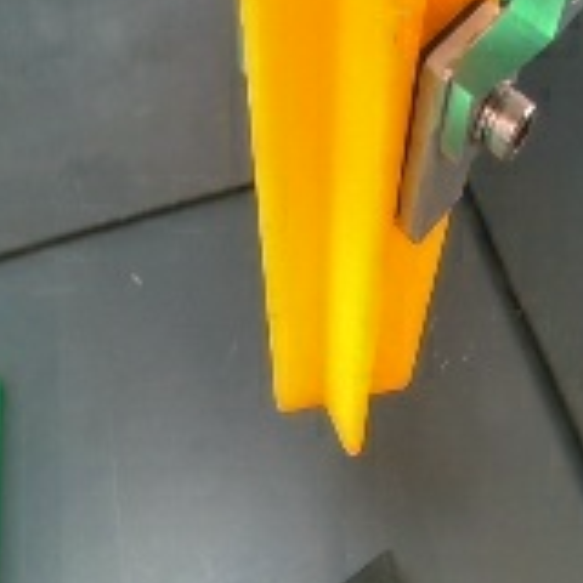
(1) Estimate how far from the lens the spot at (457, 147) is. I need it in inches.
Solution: 4.7 in
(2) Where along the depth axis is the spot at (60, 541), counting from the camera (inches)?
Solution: 12.1 in
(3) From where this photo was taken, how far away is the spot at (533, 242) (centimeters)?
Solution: 33.7 cm
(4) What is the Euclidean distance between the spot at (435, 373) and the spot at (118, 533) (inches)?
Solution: 7.3 in
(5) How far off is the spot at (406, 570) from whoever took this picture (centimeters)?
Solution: 29.2 cm
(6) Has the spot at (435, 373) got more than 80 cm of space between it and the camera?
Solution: No
